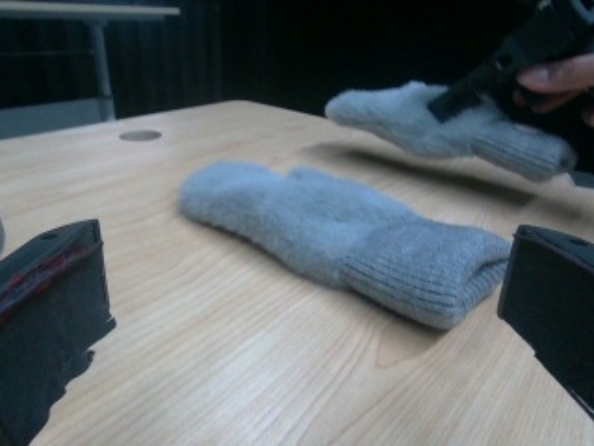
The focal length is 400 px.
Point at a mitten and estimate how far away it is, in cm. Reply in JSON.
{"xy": [388, 114], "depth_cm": 38.0}
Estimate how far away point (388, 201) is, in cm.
26.8
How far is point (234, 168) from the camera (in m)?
0.31
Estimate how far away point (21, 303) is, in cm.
6.1
